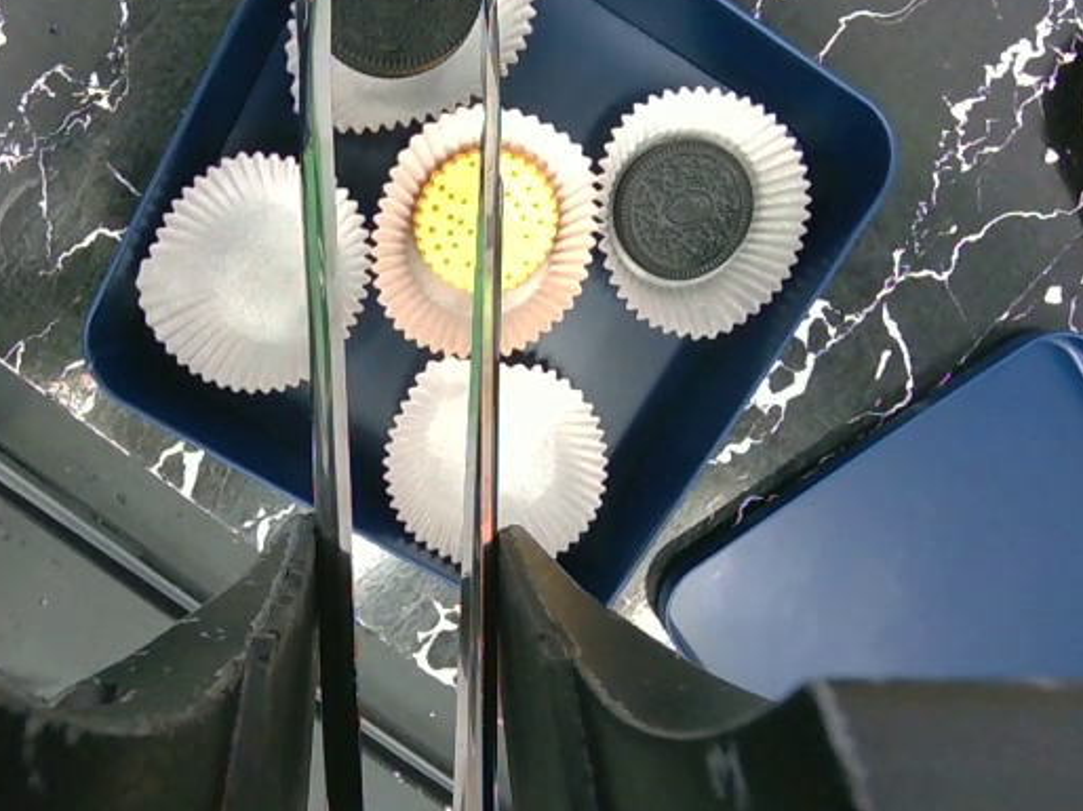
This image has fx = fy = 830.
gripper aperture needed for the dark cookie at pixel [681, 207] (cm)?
Maybe 4.7 cm.
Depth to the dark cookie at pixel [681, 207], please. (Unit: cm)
27.5 cm.
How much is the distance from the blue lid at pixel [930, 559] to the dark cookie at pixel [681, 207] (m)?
It's about 0.172 m.
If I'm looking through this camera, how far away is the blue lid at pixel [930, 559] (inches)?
Depth: 12.5 in.
